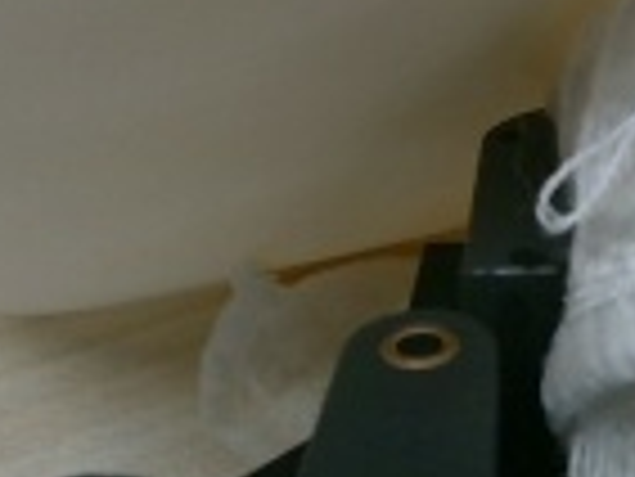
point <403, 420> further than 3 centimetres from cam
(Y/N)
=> Y
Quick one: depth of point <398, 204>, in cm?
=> 12.6 centimetres
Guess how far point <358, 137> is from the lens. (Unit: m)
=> 0.102 metres
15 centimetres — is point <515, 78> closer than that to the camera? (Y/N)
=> Y
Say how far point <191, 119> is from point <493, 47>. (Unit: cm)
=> 2.9 centimetres
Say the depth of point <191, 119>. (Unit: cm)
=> 9.5 centimetres
